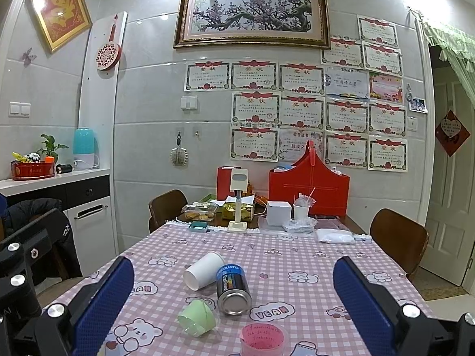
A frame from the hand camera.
Question: Which of the white paper cup located at 198,275 or the translucent pink cup located at 264,341 would a ball rolled straight from the camera at constant speed take longer to hit, if aimed at each in turn?
Answer: the white paper cup

Question: By the rule that equal-sized things look smaller with distance, which of two equal-sized objects at these positions would seem smallest, the translucent pink cup located at 264,341 or the white paper cup located at 198,275?
Answer: the white paper cup

